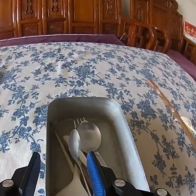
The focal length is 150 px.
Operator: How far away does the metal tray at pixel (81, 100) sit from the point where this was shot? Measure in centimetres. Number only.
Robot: 25.1
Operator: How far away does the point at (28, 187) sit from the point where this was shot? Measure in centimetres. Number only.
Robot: 6.8
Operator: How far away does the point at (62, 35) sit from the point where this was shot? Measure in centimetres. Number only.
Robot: 111.1
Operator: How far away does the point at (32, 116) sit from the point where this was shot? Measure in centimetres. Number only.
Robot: 26.5
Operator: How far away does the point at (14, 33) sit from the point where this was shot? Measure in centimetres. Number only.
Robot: 104.2
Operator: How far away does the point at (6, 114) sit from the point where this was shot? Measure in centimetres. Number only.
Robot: 25.5
